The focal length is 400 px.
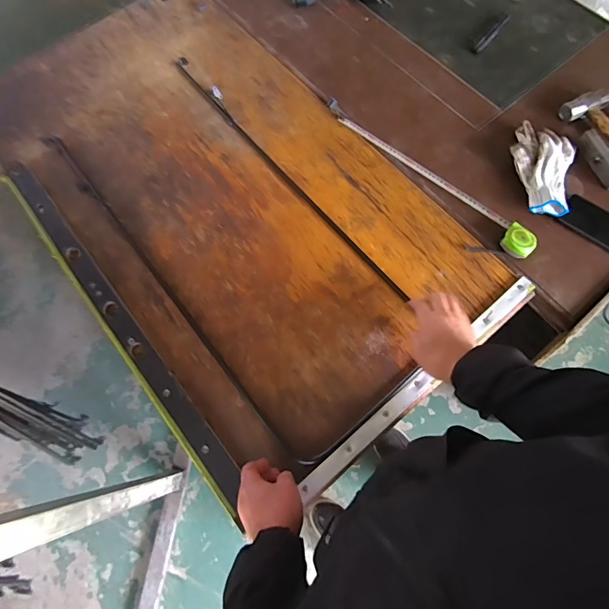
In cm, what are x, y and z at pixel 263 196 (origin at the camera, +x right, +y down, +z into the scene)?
(-8.2, -22.4, 82.7)

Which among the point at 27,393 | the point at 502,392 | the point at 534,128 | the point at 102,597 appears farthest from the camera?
the point at 27,393

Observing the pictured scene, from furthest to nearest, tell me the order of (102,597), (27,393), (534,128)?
(27,393) → (102,597) → (534,128)

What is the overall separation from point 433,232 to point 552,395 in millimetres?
403

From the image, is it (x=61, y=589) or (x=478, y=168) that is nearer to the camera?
(x=478, y=168)

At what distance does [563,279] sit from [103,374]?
1.46 m

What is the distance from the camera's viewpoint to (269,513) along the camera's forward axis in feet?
1.75

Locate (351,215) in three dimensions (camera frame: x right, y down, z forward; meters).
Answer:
(0.098, -0.181, 0.798)

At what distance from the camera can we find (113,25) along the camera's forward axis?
3.337 feet

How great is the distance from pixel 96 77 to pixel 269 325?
0.73 m

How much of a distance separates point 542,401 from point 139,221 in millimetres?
775

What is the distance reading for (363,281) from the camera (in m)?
0.75

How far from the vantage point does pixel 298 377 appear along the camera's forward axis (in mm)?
716

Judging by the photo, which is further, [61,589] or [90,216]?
[61,589]

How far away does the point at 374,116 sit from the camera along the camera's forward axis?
0.85 m

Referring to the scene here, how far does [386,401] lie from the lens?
691mm

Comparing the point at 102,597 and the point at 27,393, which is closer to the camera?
the point at 102,597

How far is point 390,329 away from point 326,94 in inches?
21.97

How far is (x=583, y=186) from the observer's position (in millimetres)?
770

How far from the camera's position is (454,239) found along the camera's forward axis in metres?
0.76

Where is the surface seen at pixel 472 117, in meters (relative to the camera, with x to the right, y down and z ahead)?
(0.372, -0.414, 0.840)

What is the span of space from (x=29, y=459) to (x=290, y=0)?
1667mm

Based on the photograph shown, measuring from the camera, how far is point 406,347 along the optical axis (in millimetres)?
710
